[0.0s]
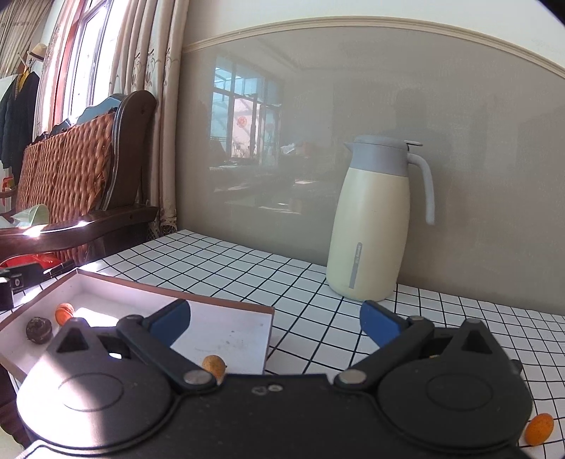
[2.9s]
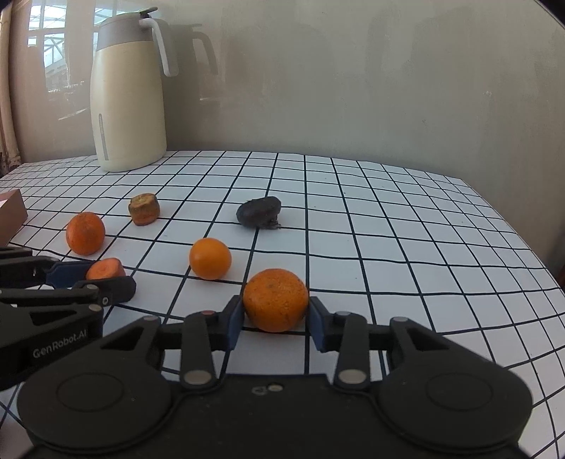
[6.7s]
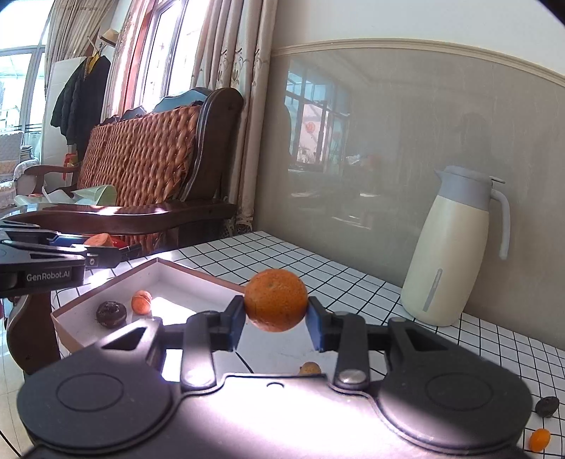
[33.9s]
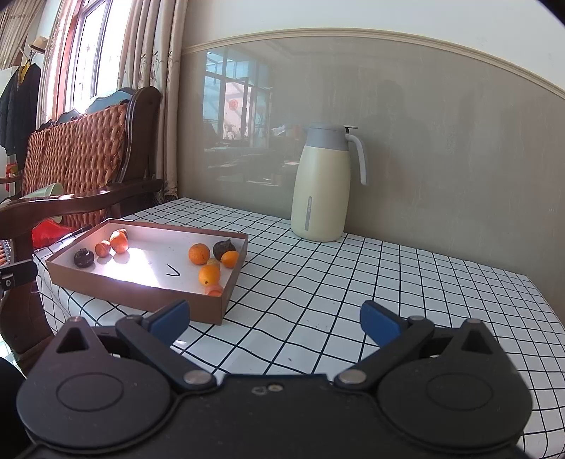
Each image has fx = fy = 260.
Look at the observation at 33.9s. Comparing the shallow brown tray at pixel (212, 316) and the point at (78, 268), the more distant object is the point at (78, 268).
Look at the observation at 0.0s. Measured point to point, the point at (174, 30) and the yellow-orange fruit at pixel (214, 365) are 826 millimeters apart.
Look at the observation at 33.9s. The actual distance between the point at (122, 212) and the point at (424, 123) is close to 901 millimeters.
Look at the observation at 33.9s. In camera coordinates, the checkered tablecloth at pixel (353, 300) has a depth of 399 millimeters.
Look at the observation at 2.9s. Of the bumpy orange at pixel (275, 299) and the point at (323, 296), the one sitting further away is the point at (323, 296).
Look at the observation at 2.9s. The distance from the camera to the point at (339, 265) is 213 millimeters.
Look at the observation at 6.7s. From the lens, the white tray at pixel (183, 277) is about 388 millimeters away.
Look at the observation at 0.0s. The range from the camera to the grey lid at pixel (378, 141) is 354 millimeters.
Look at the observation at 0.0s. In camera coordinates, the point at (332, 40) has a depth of 443 millimeters.
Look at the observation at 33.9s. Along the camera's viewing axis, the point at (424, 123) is 532 millimeters out.
